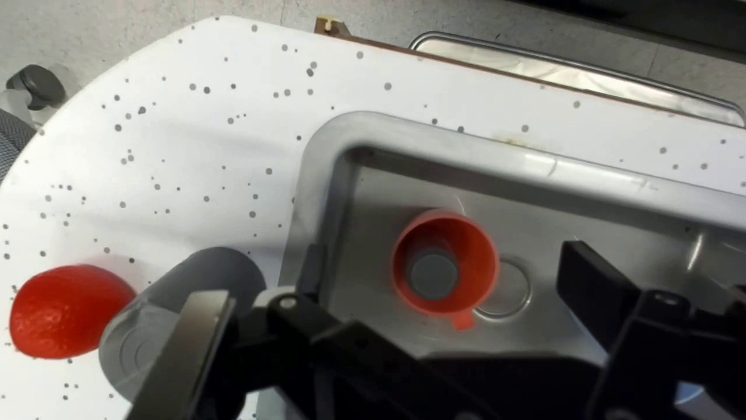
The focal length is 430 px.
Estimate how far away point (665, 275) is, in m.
0.249
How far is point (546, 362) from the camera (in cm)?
9.5
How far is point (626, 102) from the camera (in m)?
0.182
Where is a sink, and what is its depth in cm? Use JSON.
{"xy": [495, 158], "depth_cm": 19.0}
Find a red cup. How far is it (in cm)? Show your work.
Position in the image: (478, 263)
Opposite edges: (421, 312), (468, 218)
Size in pixels = sqrt((468 - 421)^2 + (312 - 218)^2) = 105 px
Actual size ≈ 5.2 cm
Distance from the camera = focal length * actual size / size in pixels = 430 * 5.2 / 105 = 21.3 cm
